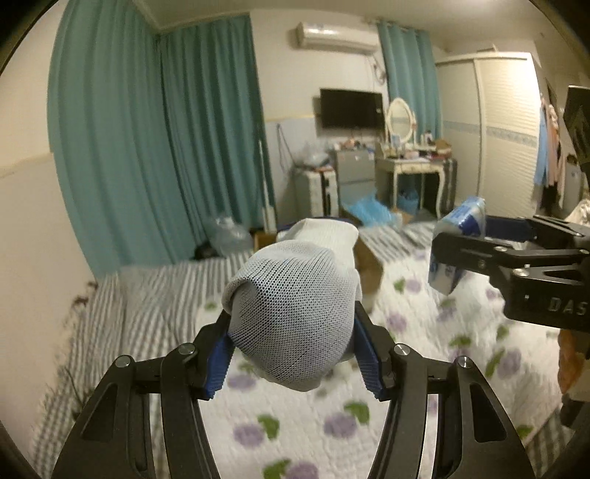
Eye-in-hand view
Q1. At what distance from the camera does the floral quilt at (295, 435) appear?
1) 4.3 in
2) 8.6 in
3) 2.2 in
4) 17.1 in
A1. 2

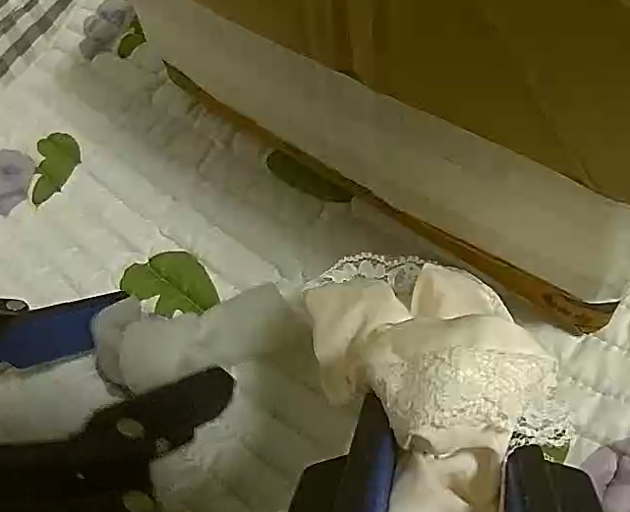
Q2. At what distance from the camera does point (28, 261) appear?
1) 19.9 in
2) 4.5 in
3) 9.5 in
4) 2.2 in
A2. 3

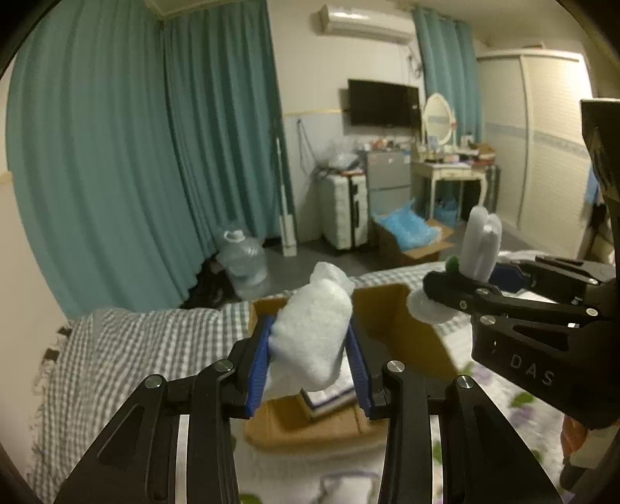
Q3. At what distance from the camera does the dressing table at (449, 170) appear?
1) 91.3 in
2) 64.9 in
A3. 2

